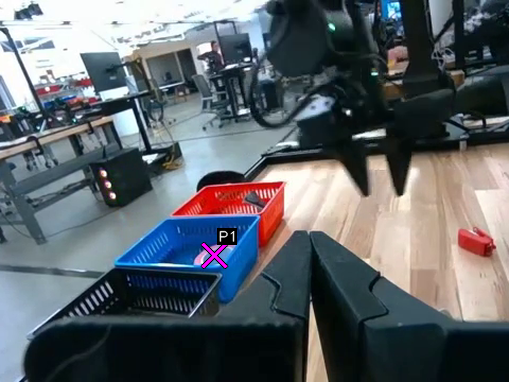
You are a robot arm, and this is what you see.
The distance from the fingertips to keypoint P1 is 35.0 cm.
